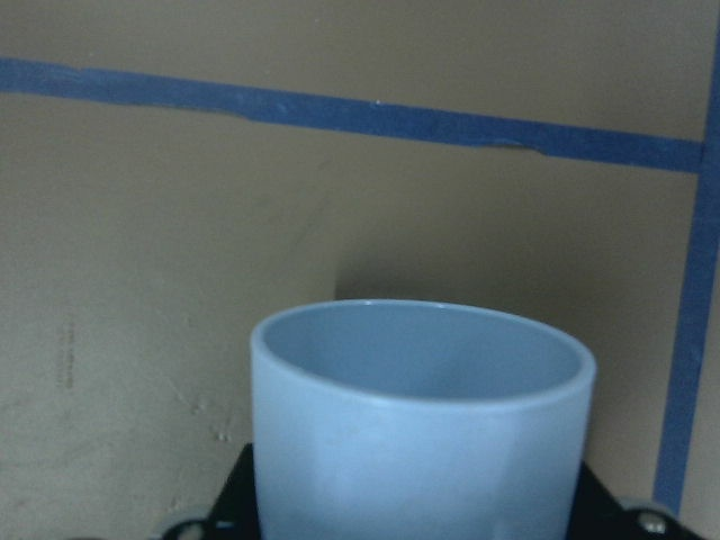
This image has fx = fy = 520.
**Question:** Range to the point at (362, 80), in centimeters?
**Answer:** about 15.8 centimeters

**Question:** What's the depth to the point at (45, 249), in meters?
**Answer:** about 0.158 meters

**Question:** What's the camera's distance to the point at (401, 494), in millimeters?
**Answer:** about 102 millimeters

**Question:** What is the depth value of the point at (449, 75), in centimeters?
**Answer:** about 15.9 centimeters

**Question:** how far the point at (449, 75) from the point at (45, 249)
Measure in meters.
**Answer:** about 0.133 meters

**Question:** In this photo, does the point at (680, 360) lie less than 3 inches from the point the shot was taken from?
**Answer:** no

